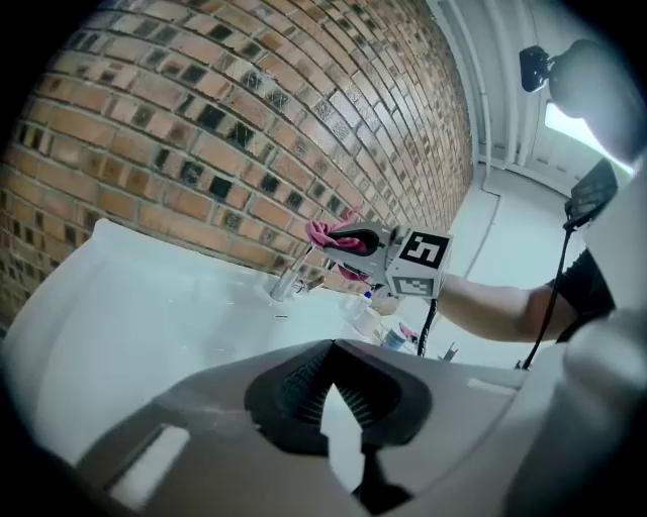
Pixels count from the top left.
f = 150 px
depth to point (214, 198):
11.3 inches
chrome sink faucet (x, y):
(286, 284)
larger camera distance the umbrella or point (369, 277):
no umbrella visible
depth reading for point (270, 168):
12.7 inches
